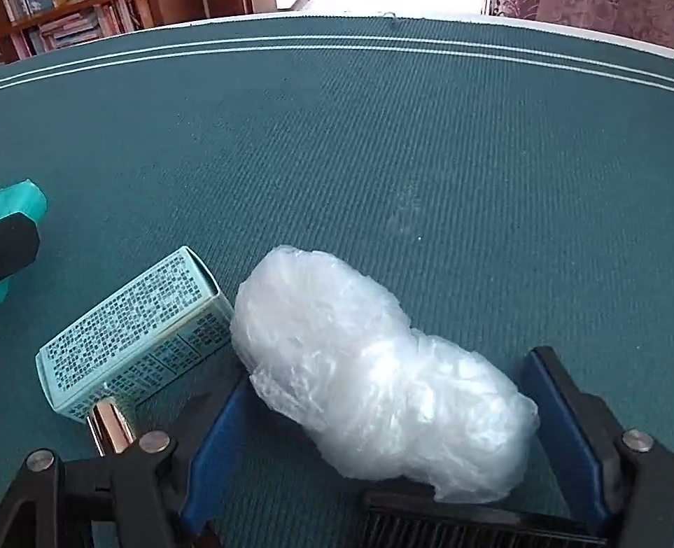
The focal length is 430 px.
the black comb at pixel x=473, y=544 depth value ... 83 millimetres.
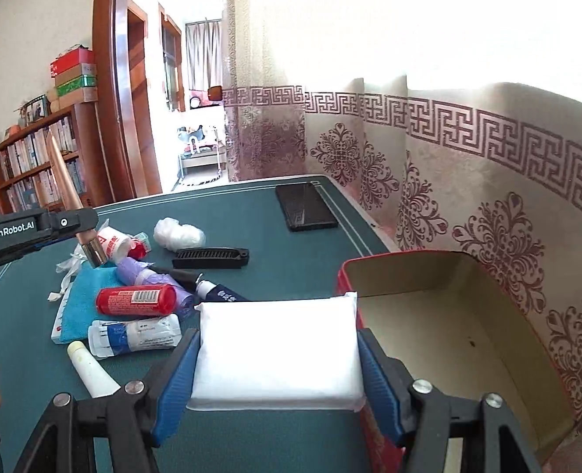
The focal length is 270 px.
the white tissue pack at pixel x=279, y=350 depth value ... 101 millimetres.
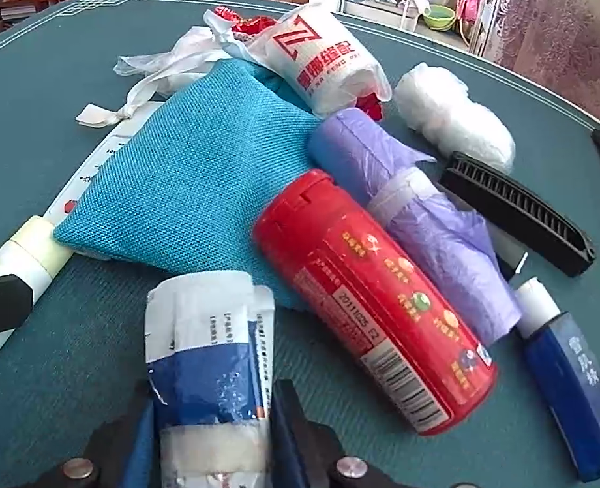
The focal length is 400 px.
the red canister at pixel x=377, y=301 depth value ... 113 millimetres.
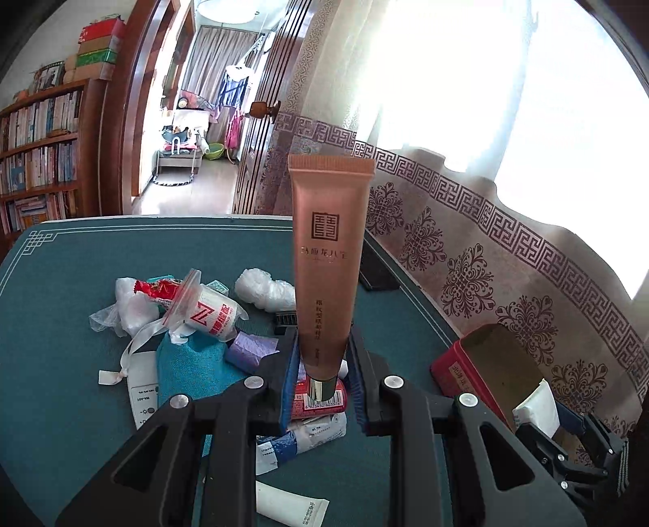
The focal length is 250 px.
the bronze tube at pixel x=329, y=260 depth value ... 87 millimetres.
